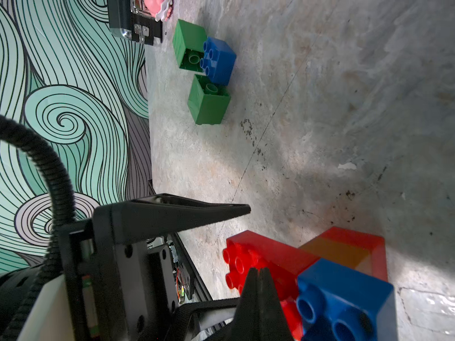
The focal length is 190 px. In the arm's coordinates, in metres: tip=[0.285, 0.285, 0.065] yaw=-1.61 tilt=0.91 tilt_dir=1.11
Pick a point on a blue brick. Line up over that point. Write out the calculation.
Blue brick: at (345, 295)
Going straight down, the gripper lands at: (326, 236)
Gap right in the image: about 0.040 m
Gap up in the image: about 0.013 m (measured in the arm's xy plane; from this camera angle, the point appears below the landing spot)
Image right, in the arm's axes = (cos(yaw), sin(yaw)) = (cos(-1.61), sin(-1.61)) = (-0.039, -0.999)
Image up, in the arm's axes = (-sin(yaw), cos(yaw)) = (0.999, -0.039)
Move = gap right * image right + gap up * image up = 0.040 * (-0.039, -0.999) + 0.013 * (0.999, -0.039) = (0.011, -0.040) m
New position = tip + move = (0.285, 0.285) + (0.011, -0.040) = (0.296, 0.245) m
Length of the move = sqrt(0.011^2 + (-0.040)^2) = 0.041 m
Already lined up (within 0.02 m)? 0.041 >= 0.02, so no
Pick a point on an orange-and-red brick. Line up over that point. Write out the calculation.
Orange-and-red brick: at (345, 251)
Going straight down, the gripper lands at: (326, 236)
Gap right in the image: about 0.025 m
Gap up in the image: about 0.010 m (measured in the arm's xy plane; from this camera angle, the point appears below the landing spot)
Image right, in the arm's axes = (cos(yaw), sin(yaw)) = (cos(-1.61), sin(-1.61)) = (-0.039, -0.999)
Image up, in the arm's axes = (-sin(yaw), cos(yaw)) = (0.999, -0.039)
Move = gap right * image right + gap up * image up = 0.025 * (-0.039, -0.999) + 0.010 * (0.999, -0.039) = (0.009, -0.025) m
New position = tip + move = (0.285, 0.285) + (0.009, -0.025) = (0.294, 0.260) m
Length of the move = sqrt(0.009^2 + (-0.025)^2) = 0.027 m
Already lined up (within 0.02 m)? 0.027 >= 0.02, so no
